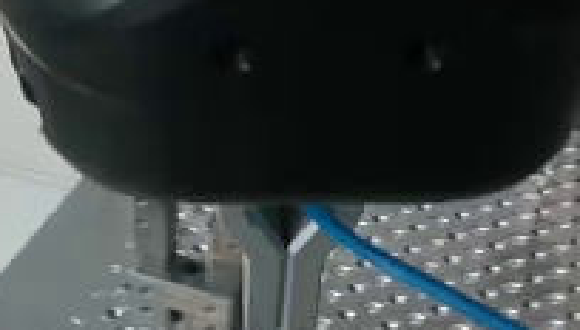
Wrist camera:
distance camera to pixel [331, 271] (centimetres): 43
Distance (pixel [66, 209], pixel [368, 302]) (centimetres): 17
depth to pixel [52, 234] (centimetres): 43
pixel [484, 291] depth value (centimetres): 43
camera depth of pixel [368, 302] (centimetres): 41
